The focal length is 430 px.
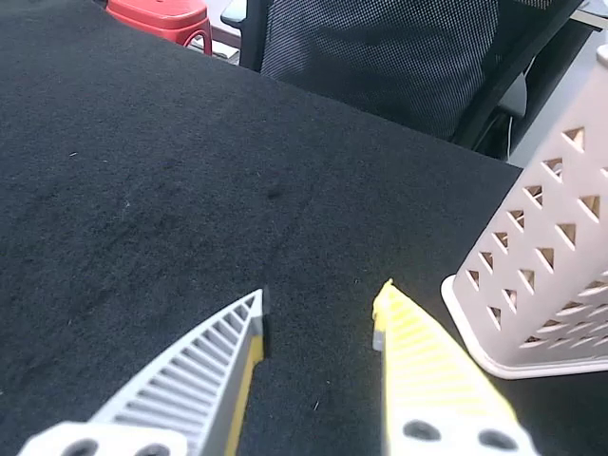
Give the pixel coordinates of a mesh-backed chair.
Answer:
(380, 47)

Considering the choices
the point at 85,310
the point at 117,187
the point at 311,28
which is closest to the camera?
the point at 85,310

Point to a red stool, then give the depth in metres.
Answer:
[156, 14], 1.430 metres

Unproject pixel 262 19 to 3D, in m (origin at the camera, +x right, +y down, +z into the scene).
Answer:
(-0.048, -0.310, 0.663)

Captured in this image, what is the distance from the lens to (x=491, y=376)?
23.5cm

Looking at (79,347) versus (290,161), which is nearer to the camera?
(79,347)

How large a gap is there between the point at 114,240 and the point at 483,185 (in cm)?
29.5

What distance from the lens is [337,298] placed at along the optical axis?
25.4 centimetres

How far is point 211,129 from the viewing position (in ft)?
1.16

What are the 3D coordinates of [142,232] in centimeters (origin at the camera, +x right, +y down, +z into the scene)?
(-9.2, 0.6, 26.3)

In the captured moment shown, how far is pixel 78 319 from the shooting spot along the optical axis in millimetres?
214

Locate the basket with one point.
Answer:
(541,275)

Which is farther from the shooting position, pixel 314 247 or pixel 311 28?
pixel 311 28

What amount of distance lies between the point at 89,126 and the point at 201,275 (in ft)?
0.54

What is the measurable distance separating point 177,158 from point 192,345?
23.9 centimetres

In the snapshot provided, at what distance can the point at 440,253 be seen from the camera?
30.0cm

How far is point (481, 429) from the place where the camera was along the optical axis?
0.07 meters

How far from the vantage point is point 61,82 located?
0.36m

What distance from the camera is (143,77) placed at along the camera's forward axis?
394mm

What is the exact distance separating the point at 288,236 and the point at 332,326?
7.0cm
